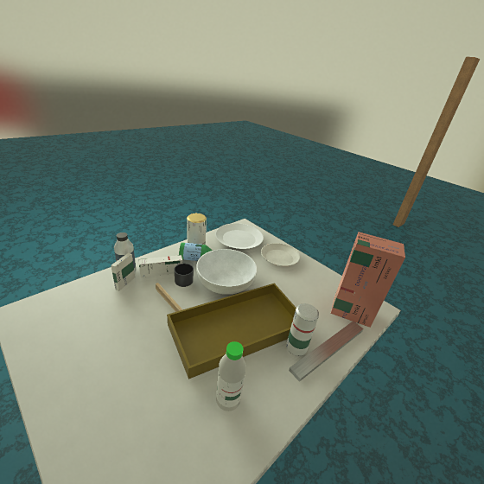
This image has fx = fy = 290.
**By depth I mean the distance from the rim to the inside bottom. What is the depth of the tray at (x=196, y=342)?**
34 mm

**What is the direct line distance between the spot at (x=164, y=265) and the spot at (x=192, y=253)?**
103 mm

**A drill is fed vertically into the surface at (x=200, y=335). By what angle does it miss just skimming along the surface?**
90°

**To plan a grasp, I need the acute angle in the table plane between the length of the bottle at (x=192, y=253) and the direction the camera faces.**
88°

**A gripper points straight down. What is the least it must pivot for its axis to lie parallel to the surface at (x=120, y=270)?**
0°

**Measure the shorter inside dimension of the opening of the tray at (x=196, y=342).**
156 mm

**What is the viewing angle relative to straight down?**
57°

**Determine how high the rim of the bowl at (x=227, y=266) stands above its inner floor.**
59 mm

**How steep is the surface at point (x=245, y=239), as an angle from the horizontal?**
0°

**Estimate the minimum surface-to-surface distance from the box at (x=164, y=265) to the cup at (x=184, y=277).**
11 mm

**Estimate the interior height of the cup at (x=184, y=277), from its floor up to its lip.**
44 mm

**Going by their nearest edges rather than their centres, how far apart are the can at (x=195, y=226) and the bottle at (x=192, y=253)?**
18 mm

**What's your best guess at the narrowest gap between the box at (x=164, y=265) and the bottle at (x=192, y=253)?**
23 mm

